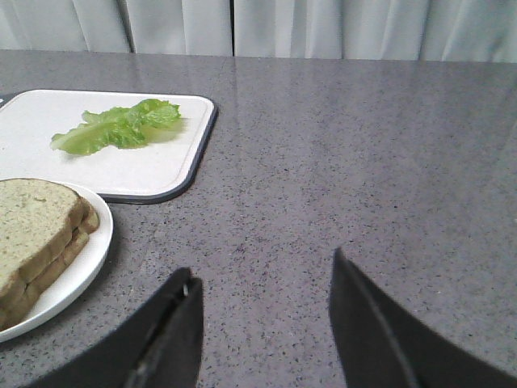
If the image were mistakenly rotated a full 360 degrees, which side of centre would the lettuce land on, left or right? left
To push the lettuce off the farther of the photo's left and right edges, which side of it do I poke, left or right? left
